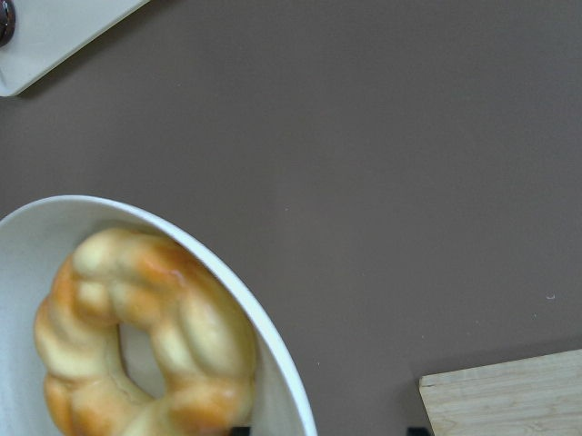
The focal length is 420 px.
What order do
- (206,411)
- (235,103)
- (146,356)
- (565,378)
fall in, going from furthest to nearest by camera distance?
(235,103)
(565,378)
(146,356)
(206,411)

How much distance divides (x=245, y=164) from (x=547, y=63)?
0.242 metres

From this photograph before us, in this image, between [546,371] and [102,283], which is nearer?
[102,283]

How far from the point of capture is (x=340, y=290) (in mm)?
361

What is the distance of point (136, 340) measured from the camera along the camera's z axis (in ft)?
0.657

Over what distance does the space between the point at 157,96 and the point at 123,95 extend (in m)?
0.040

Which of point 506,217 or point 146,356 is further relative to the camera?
point 506,217

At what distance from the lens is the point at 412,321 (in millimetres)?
343

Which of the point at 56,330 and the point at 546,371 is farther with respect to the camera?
the point at 546,371

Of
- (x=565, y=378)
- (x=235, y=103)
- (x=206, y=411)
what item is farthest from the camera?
(x=235, y=103)

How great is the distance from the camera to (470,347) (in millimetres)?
330

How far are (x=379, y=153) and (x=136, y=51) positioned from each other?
0.249 meters

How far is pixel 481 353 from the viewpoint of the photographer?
328 mm

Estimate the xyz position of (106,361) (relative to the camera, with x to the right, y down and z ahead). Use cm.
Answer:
(-9.0, 7.1, 20.3)

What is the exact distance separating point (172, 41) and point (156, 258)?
27.7 centimetres

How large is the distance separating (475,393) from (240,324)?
0.241m

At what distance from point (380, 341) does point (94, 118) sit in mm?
350

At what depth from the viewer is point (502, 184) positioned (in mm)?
308

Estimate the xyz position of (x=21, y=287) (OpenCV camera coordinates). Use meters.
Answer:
(-0.144, 0.038, 0.223)

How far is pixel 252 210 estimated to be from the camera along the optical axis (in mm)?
379

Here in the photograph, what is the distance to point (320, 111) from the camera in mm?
345

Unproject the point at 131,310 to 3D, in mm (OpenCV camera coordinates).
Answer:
(-69, 40, 181)

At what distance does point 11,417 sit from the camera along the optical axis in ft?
0.753
